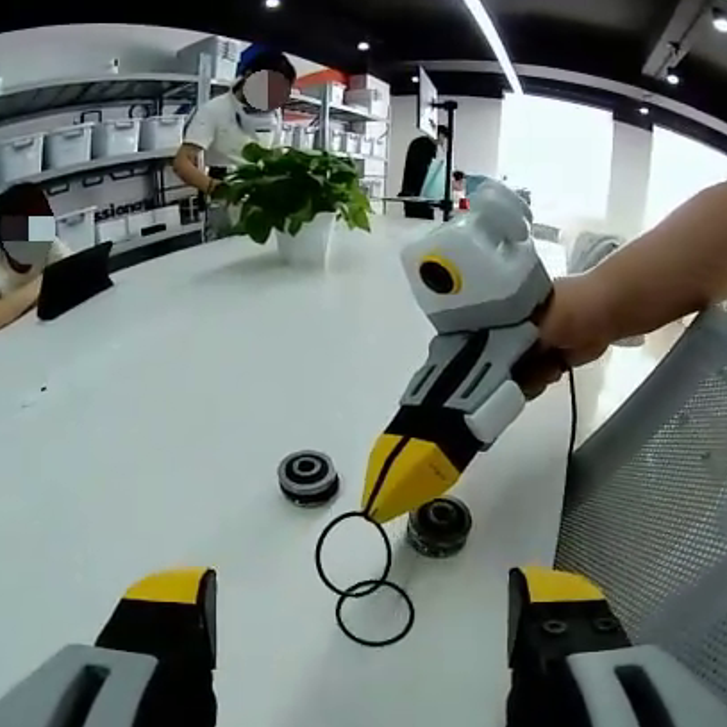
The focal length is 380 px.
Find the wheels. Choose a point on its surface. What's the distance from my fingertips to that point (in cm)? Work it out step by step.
Where the fingertips would meet: pixel (387, 579), depth ~ 11.6 cm
Wheels: pixel (309, 477), depth ~ 25.6 cm
Forward = object depth - fingertip depth = 25.6 - 11.6 = 14.0 cm
Right of the fingertips ~ -5.0 cm
Down from the fingertips ~ -0.6 cm
Straight-line distance = sqrt(forward**2 + right**2 + down**2) = sqrt(14.0**2 + (-5.0)**2 + (-0.6)**2) = 14.9 cm
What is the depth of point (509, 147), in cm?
420.1
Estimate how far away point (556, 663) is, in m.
0.06
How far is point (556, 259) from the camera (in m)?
1.15
